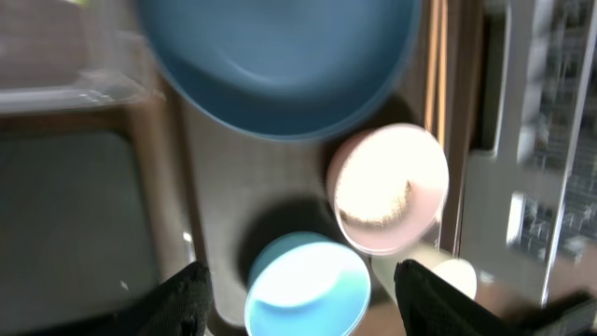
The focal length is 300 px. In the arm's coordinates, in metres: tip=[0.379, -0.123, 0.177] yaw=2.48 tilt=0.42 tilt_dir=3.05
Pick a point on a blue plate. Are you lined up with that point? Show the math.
Blue plate: pixel (286, 65)
Going straight down, the gripper lands at: (224, 159)
Gap right in the image: about 0.056 m
Gap up in the image: about 0.080 m
Image right, in the arm's axes = (cos(yaw), sin(yaw)) = (cos(2.48), sin(2.48)) = (-0.789, 0.614)
Image up, in the arm's axes = (-sin(yaw), cos(yaw)) = (-0.614, -0.789)
Move = gap right * image right + gap up * image up = 0.056 * (-0.789, 0.614) + 0.080 * (-0.614, -0.789) = (-0.093, -0.029) m
Target = tip + move = (0.379, -0.123) + (-0.093, -0.029) = (0.286, -0.152) m
Distance to move = sqrt((-0.093)^2 + (-0.029)^2) = 0.097 m
Lined up (within 0.02 m)? 0.097 >= 0.02, so no
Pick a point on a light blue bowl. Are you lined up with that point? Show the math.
Light blue bowl: pixel (310, 281)
Going straight down, the gripper lands at: (224, 159)
Gap right in the image: about 0.081 m
Gap up in the image: about -0.133 m
Image right, in the arm's axes = (cos(yaw), sin(yaw)) = (cos(2.48), sin(2.48)) = (-0.789, 0.614)
Image up, in the arm's axes = (-sin(yaw), cos(yaw)) = (-0.614, -0.789)
Move = gap right * image right + gap up * image up = 0.081 * (-0.789, 0.614) + (-0.133) * (-0.614, -0.789) = (0.018, 0.155) m
Target = tip + move = (0.379, -0.123) + (0.018, 0.155) = (0.397, 0.032) m
Distance to move = sqrt(0.018^2 + 0.155^2) = 0.156 m
Lined up (within 0.02 m)? 0.156 >= 0.02, so no
